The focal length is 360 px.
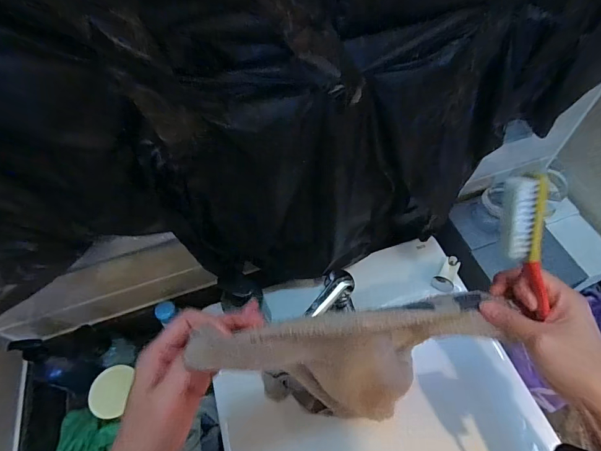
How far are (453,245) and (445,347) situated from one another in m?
0.20

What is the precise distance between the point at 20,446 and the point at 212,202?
0.54 metres

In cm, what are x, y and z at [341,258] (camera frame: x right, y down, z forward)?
(7.2, 5.7, 61.7)

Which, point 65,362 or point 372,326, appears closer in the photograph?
point 372,326

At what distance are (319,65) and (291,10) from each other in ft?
0.19

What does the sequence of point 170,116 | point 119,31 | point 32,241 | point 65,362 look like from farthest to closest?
1. point 65,362
2. point 32,241
3. point 170,116
4. point 119,31

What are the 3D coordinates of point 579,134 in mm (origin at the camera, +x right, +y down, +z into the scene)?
(538, -175, 666)

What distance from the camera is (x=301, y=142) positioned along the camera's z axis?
402 mm

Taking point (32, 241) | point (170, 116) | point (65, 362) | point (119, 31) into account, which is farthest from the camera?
point (65, 362)

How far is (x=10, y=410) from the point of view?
1.978 ft

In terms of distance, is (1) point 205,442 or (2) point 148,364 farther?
(1) point 205,442

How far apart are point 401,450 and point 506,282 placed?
377 millimetres

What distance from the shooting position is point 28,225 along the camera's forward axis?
0.40 m

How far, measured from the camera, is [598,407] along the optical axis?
274mm

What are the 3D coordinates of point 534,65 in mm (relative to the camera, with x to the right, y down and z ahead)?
(291, -198, 432)

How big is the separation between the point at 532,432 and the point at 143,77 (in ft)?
2.22

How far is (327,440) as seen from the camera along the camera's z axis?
0.59m

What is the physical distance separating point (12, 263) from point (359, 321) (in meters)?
0.37

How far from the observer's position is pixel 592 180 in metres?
0.67

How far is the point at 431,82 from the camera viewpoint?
0.39m

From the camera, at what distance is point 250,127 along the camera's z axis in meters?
0.36

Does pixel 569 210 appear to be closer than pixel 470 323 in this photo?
No

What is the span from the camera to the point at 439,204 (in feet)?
1.81
